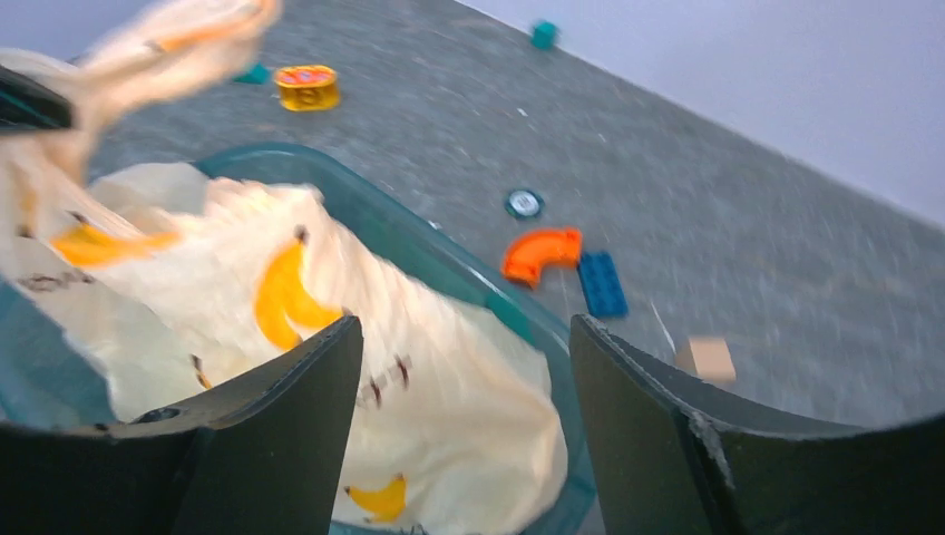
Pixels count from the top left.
Input: Looking at a transparency of this image from its reverse side, is the yellow banana at (286, 303) to the left or right?
Output: Right
Input: Suppose the yellow banana at (286, 303) gets bumped leftward in the photo. Does that move it toward the centre?
Output: No
Input: Considering only the blue block at (602, 289) and the yellow banana at (286, 303), is the blue block at (602, 289) in the foreground or the background?
Output: The background
